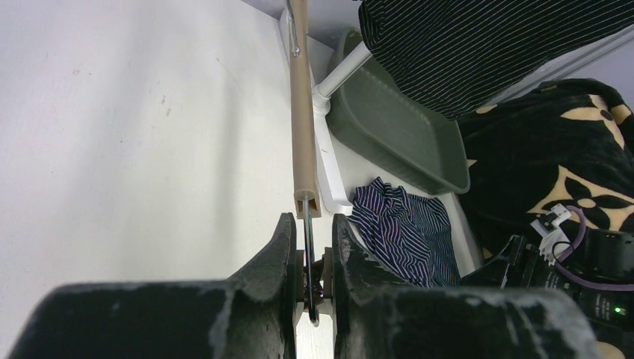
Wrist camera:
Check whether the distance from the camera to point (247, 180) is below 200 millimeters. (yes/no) No.
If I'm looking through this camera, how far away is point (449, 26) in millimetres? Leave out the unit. 291
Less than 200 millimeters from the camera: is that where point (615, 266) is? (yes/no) No.
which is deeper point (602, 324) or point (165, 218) point (602, 324)
